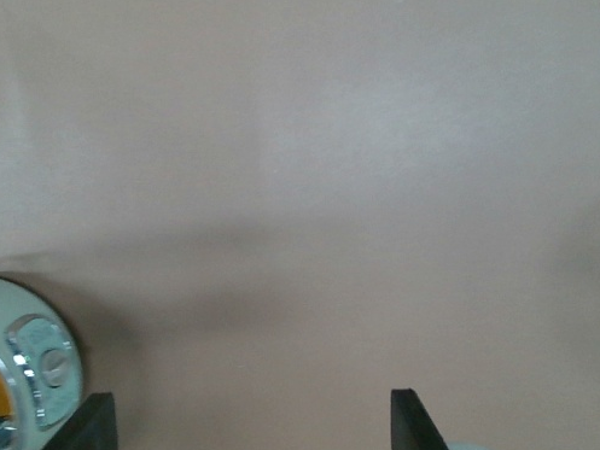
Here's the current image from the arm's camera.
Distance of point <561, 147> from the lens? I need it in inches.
20.9 inches.
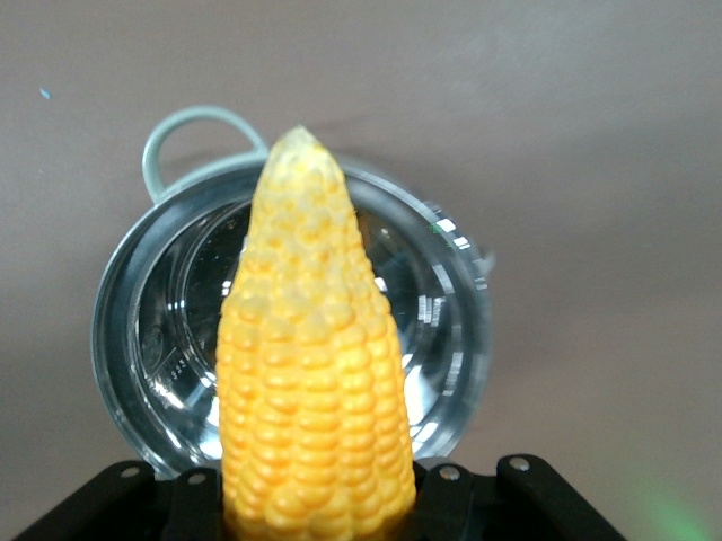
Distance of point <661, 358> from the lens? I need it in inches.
16.8 inches.
